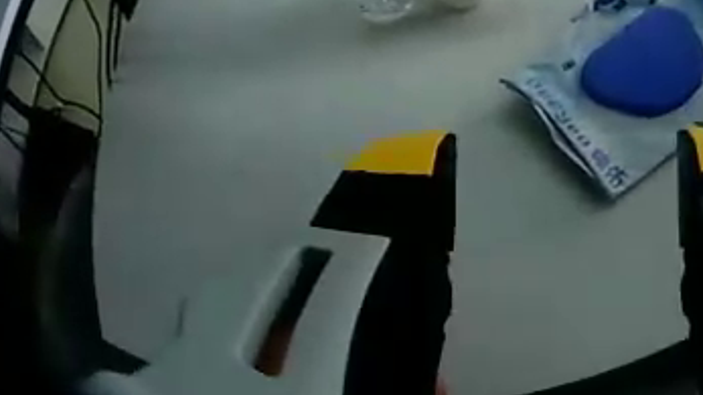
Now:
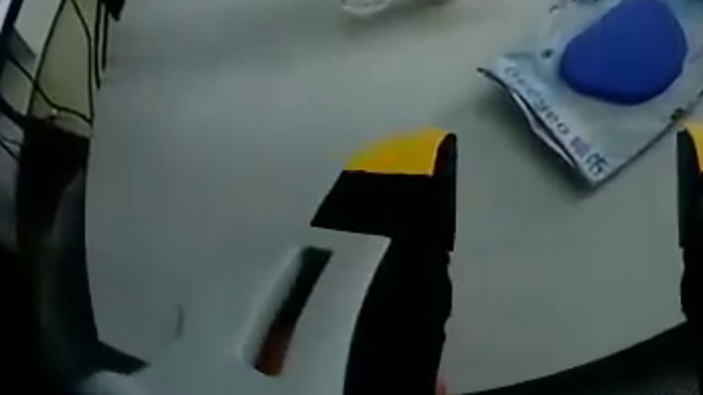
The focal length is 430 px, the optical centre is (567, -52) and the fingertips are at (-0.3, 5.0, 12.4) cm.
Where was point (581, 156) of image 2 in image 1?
[601, 169]
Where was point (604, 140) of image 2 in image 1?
[624, 152]
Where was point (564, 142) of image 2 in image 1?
[584, 154]
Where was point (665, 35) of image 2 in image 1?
[685, 47]
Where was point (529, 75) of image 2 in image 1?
[551, 87]
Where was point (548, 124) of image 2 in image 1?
[568, 136]
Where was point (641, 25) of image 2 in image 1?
[661, 37]
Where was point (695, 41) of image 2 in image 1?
out of view
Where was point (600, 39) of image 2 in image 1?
[621, 51]
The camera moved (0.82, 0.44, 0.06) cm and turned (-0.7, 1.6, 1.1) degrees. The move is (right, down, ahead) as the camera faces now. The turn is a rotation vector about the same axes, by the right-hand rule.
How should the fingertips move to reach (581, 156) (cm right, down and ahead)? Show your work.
In image 1: (601, 169)
Lens distortion: too large to triangulate
Depth by eye ≈ 23.3 cm
Right of the camera ≈ 0.8 cm
Down from the camera ≈ 12.3 cm
From the fingertips = (right, down, depth) - fingertips = (0.8, 12.3, 23.3) - (-0.3, 5.0, 12.4) = (1.1, 7.3, 10.9) cm
Would closing now pinch that exact spot? no
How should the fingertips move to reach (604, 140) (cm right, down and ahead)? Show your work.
In image 1: (624, 152)
Lens distortion: too large to triangulate
Depth by eye ≈ 25.1 cm
Right of the camera ≈ 2.3 cm
Down from the camera ≈ 12.1 cm
From the fingertips = (right, down, depth) - fingertips = (2.3, 12.1, 25.1) - (-0.3, 5.0, 12.4) = (2.6, 7.1, 12.7) cm
Would closing now pinch that exact spot? no
